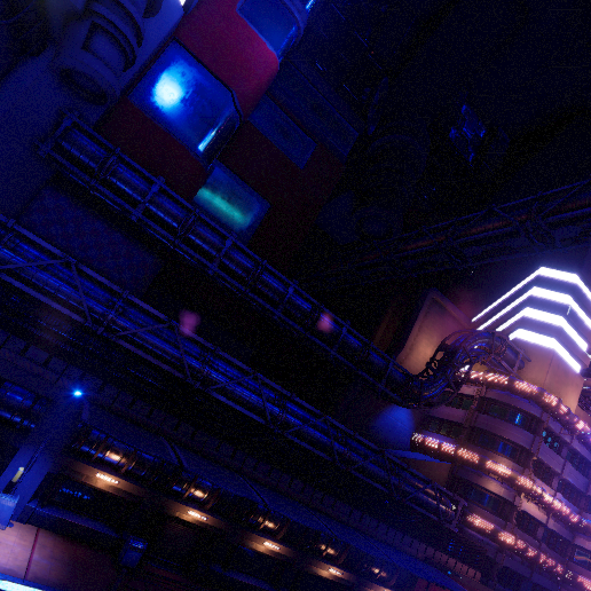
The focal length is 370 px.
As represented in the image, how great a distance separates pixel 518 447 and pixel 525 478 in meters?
2.59

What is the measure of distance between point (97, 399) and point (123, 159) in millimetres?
13845

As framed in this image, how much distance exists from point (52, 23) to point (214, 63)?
11.0 m

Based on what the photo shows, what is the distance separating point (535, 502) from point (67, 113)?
148 feet

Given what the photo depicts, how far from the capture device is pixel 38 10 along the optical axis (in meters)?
15.1

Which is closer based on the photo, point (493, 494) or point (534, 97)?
point (493, 494)

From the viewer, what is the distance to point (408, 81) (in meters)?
55.4

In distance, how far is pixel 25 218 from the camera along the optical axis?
59.2ft

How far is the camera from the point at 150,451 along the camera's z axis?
1300 centimetres

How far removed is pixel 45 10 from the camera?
1529 cm

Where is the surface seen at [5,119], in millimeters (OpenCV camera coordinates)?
(-13048, -7830, 16052)

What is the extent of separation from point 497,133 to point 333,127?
4269cm

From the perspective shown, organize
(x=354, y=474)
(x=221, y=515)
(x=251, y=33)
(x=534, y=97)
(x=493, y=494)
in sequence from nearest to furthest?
1. (x=221, y=515)
2. (x=354, y=474)
3. (x=251, y=33)
4. (x=493, y=494)
5. (x=534, y=97)

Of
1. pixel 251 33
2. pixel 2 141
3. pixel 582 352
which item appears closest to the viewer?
pixel 2 141

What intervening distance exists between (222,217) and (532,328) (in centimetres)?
3174

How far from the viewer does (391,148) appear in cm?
4753

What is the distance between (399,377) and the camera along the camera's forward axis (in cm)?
2834

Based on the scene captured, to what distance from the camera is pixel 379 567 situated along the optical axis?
23.6m

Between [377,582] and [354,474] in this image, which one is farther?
[377,582]

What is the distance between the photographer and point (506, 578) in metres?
30.9

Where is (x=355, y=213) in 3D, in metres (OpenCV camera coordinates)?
(6.46, -8.91, 42.25)

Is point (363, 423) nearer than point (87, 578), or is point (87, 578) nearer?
point (87, 578)

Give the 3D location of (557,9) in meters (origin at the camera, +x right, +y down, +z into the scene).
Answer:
(33.18, -36.31, 52.95)
